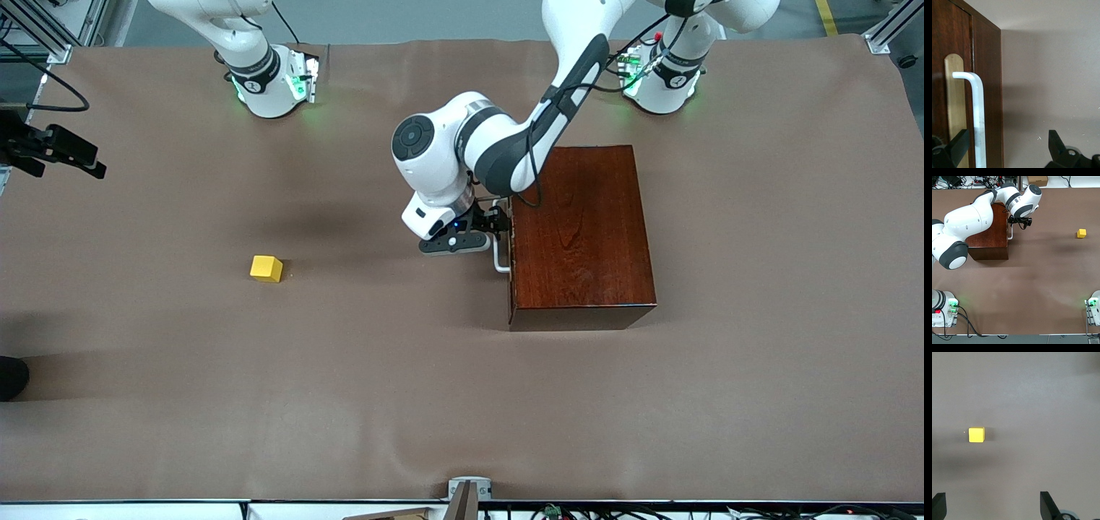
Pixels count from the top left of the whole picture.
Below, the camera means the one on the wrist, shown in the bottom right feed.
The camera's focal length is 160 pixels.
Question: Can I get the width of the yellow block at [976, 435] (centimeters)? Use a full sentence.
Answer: The real width of the yellow block at [976, 435] is roughly 5.5 cm.

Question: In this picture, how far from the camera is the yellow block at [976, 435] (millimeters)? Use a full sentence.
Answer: The camera is separated from the yellow block at [976, 435] by 550 mm.

